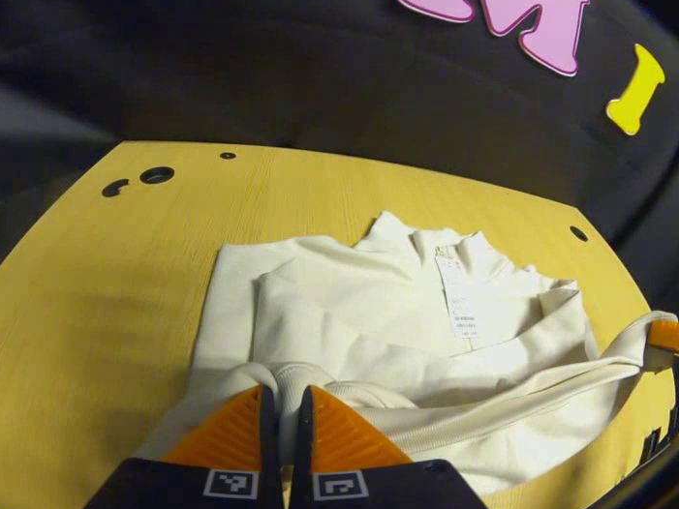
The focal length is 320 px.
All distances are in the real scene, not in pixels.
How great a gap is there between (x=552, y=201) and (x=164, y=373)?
33.91 inches

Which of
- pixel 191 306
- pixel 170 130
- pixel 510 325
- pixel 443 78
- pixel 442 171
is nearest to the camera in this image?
pixel 191 306

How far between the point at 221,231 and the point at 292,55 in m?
0.290

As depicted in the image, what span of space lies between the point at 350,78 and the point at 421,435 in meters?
0.463

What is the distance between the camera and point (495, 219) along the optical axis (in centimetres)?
49.7

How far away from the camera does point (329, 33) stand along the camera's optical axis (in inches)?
12.16

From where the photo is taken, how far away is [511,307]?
0.331 meters

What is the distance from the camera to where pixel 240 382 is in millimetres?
134

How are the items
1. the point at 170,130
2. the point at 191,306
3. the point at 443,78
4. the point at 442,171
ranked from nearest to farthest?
the point at 191,306 → the point at 443,78 → the point at 170,130 → the point at 442,171

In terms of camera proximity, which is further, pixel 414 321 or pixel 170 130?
pixel 170 130

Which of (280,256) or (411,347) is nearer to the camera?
(411,347)

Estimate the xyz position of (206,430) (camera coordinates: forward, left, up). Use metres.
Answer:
(0.084, 0.043, -0.070)

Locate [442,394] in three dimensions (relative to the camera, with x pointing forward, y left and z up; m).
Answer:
(0.231, -0.092, -0.134)

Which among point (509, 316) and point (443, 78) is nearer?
point (509, 316)

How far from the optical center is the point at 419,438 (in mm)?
139

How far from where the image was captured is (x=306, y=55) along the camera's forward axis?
340 millimetres

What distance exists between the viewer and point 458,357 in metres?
0.264

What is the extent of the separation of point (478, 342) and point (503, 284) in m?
0.111

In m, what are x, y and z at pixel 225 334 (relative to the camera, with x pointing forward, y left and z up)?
(0.231, 0.091, -0.074)

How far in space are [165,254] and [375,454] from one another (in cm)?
30.4

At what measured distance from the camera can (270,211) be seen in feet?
1.277

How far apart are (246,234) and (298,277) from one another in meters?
0.099

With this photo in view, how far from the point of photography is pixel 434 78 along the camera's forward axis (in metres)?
0.377
